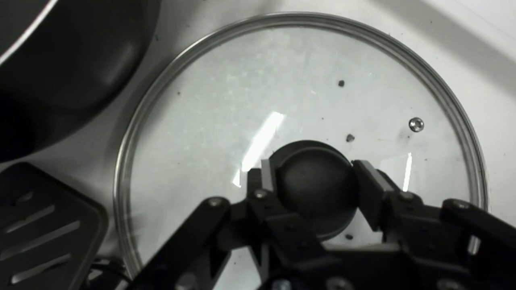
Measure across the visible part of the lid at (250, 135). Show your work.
Physical span ≈ 24.3 cm
Opposite edges: (118, 161), (454, 96)
Span in pixels = √((454 - 118)² + (161 - 96)²) = 342 px
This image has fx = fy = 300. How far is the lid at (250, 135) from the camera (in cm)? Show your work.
Distance from the camera = focal length × physical span / span in pixels = 300 × 24.3 / 342 = 21.3 cm
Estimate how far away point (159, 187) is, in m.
0.206
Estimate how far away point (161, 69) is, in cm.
21.9
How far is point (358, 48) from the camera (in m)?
0.219
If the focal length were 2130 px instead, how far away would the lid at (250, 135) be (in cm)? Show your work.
Distance from the camera = focal length × physical span / span in pixels = 2130 × 24.3 / 342 = 151.3 cm
